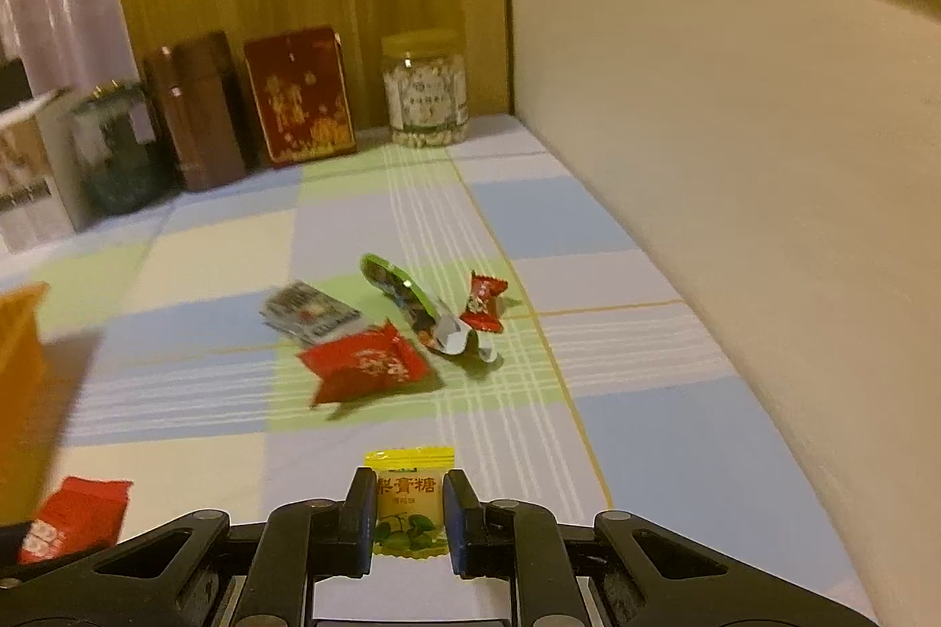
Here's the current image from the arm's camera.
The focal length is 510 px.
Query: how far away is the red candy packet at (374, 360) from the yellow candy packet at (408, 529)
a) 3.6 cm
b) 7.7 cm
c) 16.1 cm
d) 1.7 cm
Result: c
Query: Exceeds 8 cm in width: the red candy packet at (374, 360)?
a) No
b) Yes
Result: a
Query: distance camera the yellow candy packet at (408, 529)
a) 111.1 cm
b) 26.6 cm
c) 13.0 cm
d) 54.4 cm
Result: c
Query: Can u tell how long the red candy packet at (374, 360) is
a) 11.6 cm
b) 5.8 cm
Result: b
